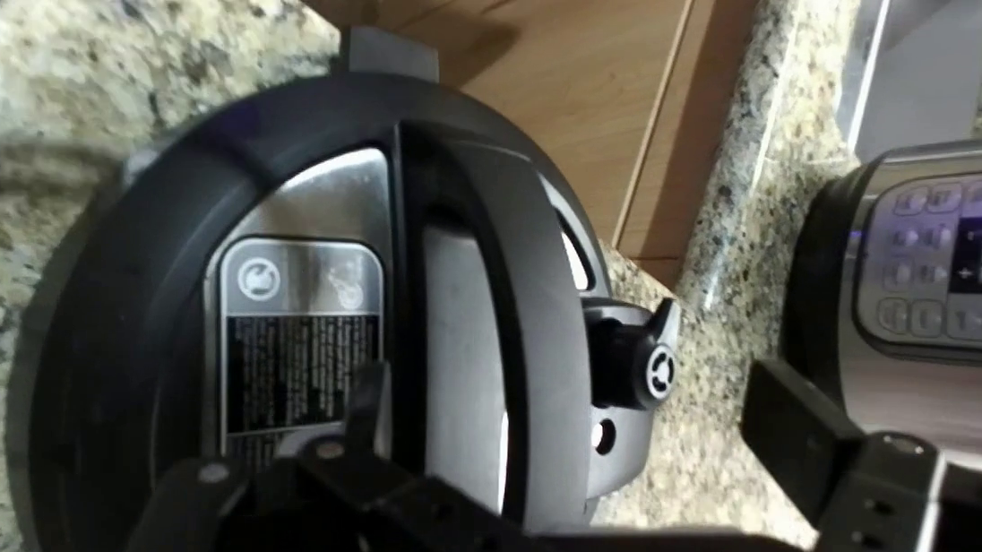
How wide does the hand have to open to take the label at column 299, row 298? 4.4 centimetres.
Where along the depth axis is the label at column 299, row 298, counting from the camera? 17.9 centimetres.
